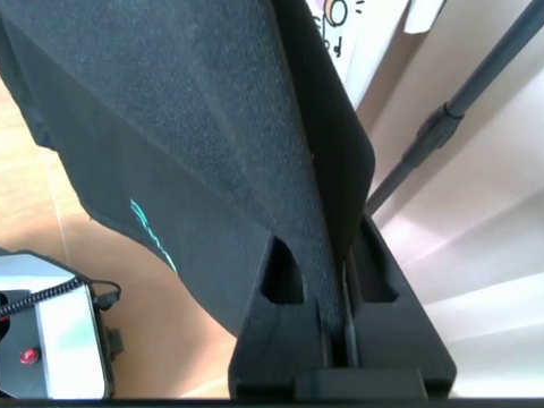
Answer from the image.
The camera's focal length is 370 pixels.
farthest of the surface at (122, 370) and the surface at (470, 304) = The surface at (122, 370)
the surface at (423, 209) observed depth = 82.1 centimeters
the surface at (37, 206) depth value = 109.4 centimeters
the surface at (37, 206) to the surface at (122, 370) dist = 53.2 centimeters
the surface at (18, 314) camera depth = 76.6 centimeters
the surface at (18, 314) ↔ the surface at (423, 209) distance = 88.9 centimeters
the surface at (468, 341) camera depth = 79.7 centimeters
